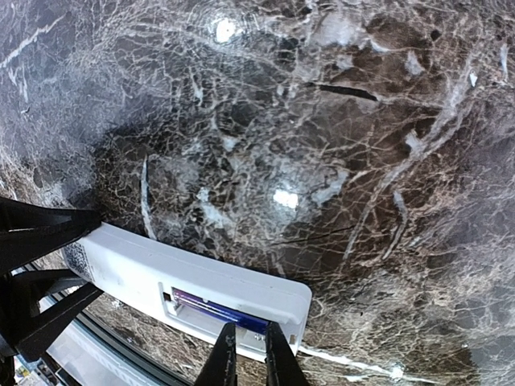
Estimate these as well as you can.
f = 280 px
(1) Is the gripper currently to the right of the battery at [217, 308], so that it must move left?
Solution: yep
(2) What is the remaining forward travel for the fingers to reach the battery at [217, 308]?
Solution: 11 millimeters
